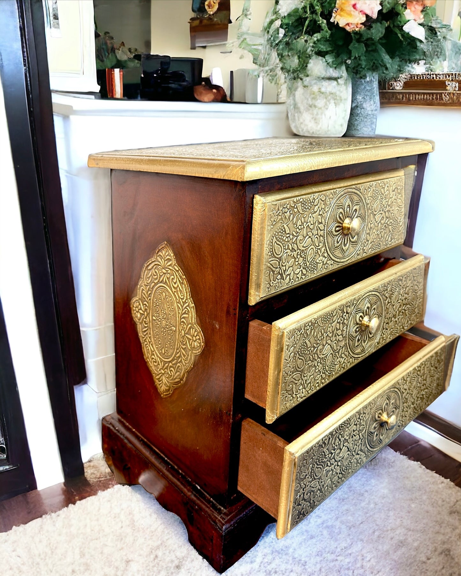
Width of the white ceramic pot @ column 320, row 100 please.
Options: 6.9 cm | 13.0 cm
13.0 cm

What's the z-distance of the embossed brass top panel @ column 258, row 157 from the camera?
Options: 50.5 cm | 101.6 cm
101.6 cm

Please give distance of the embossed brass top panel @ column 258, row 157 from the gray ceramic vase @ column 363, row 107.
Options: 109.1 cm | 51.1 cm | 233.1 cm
51.1 cm

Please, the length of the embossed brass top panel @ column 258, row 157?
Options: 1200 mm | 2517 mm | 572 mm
572 mm

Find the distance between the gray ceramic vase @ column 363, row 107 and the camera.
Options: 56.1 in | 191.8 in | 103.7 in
56.1 in

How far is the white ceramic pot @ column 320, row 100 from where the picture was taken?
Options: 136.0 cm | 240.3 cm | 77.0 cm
136.0 cm

